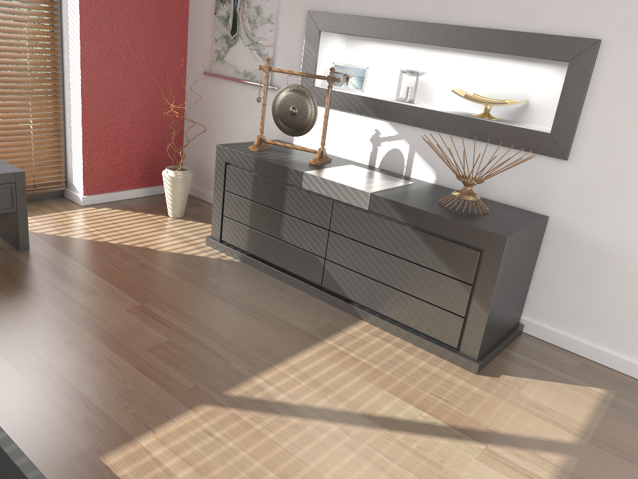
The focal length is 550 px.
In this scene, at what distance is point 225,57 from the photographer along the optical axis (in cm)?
368

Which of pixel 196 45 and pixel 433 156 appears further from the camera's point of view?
pixel 196 45

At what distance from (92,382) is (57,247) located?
1293 mm

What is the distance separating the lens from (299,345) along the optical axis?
7.72 ft

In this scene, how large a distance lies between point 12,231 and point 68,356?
1.16 meters

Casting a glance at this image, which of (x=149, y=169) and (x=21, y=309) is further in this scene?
(x=149, y=169)

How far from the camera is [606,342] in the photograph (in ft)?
8.24

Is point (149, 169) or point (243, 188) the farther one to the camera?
point (149, 169)

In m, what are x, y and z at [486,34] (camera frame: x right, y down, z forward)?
(0.78, -0.95, 2.57)

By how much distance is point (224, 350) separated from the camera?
7.37 ft

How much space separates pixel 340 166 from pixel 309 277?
2.01 feet

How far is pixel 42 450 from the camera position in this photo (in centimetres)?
163

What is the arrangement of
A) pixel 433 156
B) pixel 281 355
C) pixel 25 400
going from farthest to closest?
pixel 433 156, pixel 281 355, pixel 25 400

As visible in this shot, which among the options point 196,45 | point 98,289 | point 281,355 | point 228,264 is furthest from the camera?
point 196,45

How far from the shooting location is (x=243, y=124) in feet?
12.2

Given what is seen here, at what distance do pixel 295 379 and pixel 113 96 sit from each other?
7.99 feet

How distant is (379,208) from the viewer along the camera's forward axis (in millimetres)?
2483

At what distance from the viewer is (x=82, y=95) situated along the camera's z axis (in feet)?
11.3

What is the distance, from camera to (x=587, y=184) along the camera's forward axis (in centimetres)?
244

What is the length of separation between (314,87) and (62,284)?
1747 millimetres

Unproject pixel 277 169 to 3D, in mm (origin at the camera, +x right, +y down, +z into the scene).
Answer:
(-212, -356, 2831)

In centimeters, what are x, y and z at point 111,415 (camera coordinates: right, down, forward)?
(-68, 57, 181)

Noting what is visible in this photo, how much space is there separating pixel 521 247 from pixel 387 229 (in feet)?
1.88
